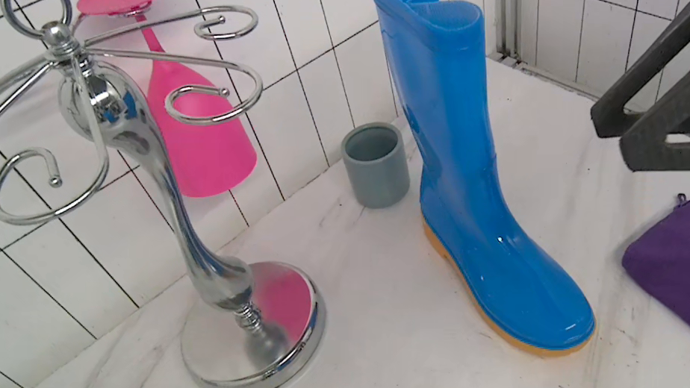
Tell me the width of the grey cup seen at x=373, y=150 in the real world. roughly 0.068 m
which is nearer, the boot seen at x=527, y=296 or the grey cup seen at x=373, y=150 the boot
